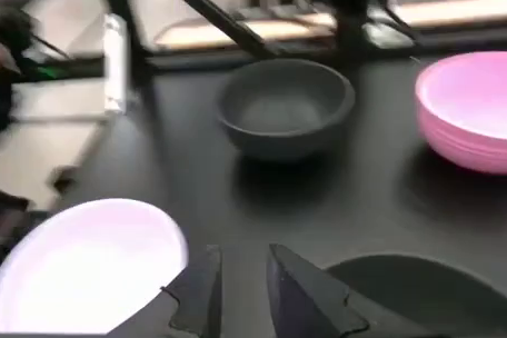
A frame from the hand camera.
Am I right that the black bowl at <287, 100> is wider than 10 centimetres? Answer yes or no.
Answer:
yes
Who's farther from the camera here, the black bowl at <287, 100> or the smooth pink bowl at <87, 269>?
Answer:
The black bowl.
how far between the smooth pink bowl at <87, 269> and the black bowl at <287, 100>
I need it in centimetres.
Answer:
About 32.3 centimetres.
